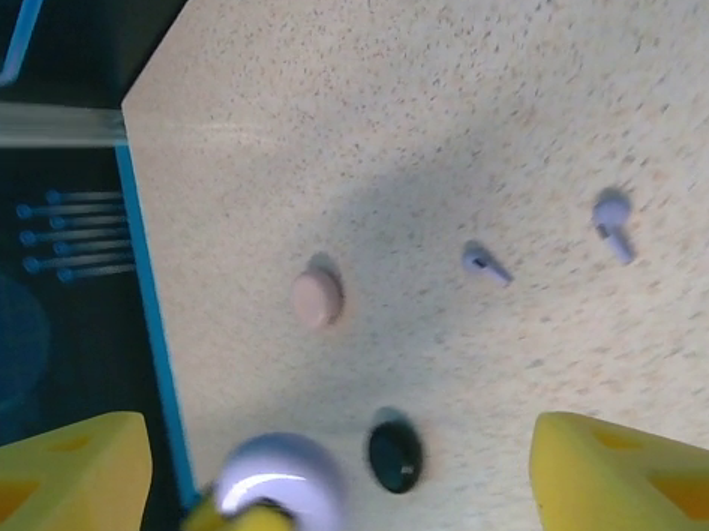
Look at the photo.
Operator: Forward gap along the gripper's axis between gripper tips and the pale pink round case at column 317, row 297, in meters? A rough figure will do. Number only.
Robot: 0.32
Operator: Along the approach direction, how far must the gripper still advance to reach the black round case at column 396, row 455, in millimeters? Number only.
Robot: 222
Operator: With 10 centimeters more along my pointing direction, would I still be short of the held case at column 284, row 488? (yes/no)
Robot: no
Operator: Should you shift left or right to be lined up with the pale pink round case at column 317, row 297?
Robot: left
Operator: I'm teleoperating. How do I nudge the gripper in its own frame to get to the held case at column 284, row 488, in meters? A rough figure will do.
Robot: left by 0.02, down by 0.10 and forward by 0.07
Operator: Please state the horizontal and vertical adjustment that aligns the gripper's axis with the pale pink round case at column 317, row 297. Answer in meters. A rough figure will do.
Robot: left by 0.01 and down by 0.18
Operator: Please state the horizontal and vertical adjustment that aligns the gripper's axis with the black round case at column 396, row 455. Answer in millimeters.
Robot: right by 43 and down by 248
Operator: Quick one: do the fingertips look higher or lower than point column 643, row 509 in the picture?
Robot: higher
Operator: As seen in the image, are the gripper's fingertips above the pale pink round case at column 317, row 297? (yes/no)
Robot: no
